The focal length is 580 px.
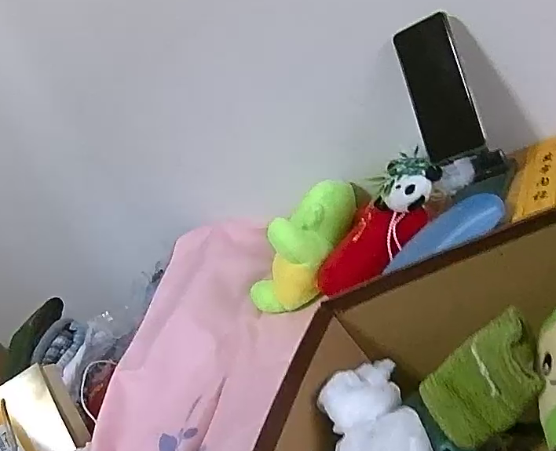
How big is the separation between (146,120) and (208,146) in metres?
0.109

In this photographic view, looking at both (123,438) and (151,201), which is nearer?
(123,438)

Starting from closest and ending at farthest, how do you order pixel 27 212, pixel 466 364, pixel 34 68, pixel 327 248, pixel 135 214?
pixel 466 364, pixel 327 248, pixel 34 68, pixel 135 214, pixel 27 212

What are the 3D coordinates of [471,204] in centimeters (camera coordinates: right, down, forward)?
(17.9, -2.3, 53.0)

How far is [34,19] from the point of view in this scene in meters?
0.833

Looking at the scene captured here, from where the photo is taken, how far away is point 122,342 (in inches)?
34.94

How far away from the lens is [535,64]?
1.877 feet

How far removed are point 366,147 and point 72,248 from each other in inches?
26.23

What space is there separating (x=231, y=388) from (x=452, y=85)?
0.400 m

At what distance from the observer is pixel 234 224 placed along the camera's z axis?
87.7cm

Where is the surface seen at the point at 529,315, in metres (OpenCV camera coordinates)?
(0.156, 0.054, 0.339)

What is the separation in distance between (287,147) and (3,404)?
1.787 feet

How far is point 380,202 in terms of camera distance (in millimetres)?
640

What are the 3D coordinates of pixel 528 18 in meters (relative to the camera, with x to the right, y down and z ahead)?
(0.247, -0.227, 0.548)

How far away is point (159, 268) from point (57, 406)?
0.321 metres

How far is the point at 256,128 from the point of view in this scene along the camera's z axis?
0.783 metres

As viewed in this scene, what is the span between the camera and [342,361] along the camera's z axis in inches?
15.03

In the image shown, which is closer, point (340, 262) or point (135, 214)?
point (340, 262)

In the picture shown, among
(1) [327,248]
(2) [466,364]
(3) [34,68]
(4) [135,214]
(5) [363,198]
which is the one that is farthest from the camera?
(4) [135,214]

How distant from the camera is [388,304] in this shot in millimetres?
375

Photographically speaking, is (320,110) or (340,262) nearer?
(340,262)

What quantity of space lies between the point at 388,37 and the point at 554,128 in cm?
21.2

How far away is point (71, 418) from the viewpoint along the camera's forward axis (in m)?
0.763
